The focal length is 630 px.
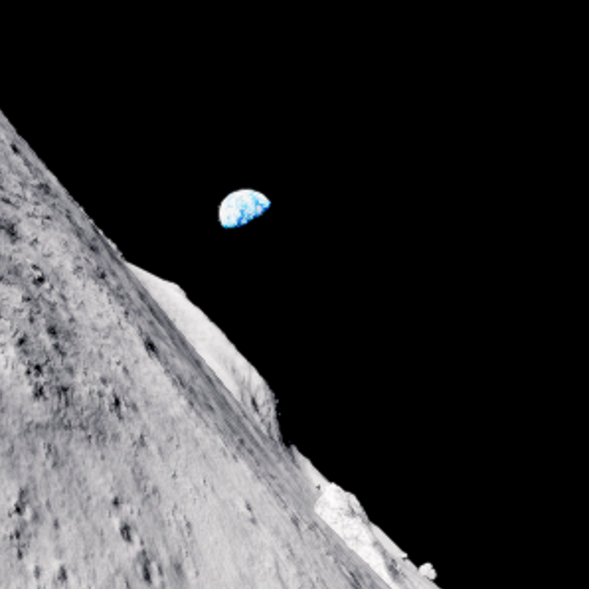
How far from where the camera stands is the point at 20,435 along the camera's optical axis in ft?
46.8

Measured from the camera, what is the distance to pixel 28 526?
1187cm

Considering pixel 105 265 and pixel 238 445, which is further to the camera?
pixel 105 265

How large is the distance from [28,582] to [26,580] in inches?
2.0

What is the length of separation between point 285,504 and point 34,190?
3221 centimetres

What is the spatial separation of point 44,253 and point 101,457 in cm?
1786

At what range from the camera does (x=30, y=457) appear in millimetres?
13920

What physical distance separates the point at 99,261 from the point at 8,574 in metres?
48.4

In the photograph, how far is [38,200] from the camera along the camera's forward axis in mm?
47017

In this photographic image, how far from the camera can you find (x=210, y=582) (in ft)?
57.1

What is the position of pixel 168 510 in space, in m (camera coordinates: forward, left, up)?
(18.85, 3.94, -6.58)

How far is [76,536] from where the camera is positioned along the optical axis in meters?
13.1

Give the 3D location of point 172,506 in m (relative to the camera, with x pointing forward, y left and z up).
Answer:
(19.39, 3.92, -6.64)

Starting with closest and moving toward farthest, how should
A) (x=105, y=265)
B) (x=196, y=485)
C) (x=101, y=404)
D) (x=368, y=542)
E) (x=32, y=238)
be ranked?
(x=101, y=404), (x=196, y=485), (x=32, y=238), (x=105, y=265), (x=368, y=542)

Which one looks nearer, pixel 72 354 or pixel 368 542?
pixel 72 354

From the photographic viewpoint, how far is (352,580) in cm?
3410

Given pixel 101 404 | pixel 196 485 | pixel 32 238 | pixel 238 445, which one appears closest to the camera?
pixel 101 404

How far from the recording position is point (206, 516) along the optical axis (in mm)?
21371

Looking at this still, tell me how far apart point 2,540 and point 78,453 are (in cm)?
543

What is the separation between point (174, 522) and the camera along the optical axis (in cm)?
1852

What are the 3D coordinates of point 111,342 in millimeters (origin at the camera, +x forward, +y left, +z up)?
(29914, 9098, -2361)

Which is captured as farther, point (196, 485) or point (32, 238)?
point (32, 238)

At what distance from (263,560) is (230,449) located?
1304 cm
